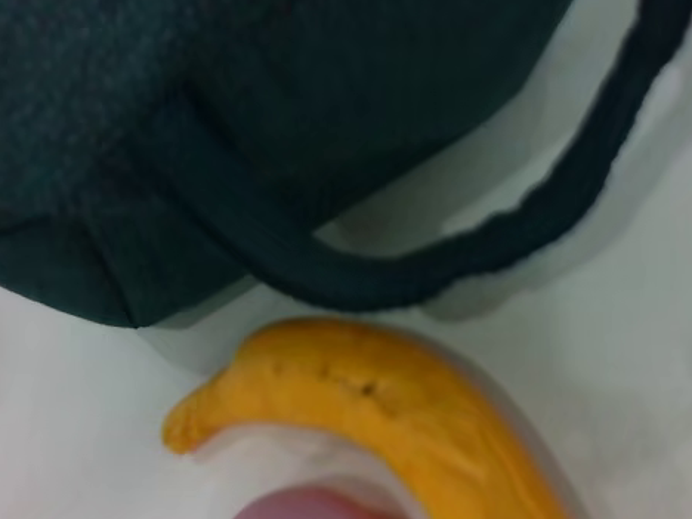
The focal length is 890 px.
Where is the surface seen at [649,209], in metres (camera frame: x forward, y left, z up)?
(0.299, -0.103, 0.017)

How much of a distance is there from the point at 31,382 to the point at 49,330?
20 millimetres

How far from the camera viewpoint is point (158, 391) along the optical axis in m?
0.317

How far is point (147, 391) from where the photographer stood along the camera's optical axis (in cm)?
31.8

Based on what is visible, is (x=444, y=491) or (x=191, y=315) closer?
(x=444, y=491)

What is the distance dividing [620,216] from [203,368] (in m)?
0.154

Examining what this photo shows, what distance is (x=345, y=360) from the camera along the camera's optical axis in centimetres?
25.9

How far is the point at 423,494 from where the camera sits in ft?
0.787

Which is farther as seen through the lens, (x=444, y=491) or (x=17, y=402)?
(x=17, y=402)

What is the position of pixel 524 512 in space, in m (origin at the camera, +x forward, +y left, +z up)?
(0.230, -0.046, -0.066)

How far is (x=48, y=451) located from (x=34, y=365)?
33 mm

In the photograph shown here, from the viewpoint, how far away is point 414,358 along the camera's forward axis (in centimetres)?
25.7

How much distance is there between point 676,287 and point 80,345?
0.687 feet

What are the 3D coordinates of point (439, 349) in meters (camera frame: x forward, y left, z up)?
(0.298, -0.031, -0.030)

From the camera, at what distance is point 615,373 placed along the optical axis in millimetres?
283

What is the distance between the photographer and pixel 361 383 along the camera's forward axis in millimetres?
253

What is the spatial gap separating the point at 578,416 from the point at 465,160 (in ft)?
0.330

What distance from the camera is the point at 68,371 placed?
0.328 m

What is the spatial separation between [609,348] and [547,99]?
3.77 inches

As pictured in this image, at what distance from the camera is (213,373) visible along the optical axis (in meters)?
0.315
